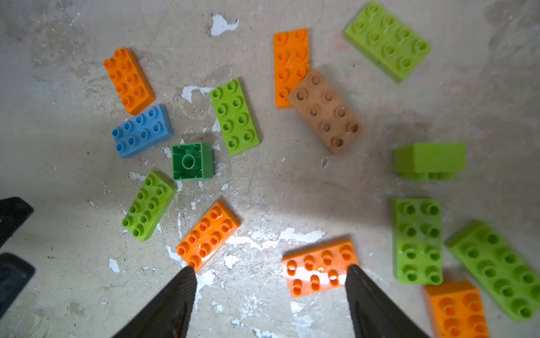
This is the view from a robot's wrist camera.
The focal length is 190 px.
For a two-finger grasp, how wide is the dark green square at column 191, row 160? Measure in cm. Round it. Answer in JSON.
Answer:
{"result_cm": 4}
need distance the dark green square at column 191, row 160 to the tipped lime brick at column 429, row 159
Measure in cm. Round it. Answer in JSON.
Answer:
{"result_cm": 20}
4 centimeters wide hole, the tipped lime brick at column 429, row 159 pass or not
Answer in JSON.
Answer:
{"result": true}
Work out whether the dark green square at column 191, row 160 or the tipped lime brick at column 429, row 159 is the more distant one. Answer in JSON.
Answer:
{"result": "dark green square"}
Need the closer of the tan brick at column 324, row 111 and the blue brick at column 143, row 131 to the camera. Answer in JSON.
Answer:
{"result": "tan brick"}
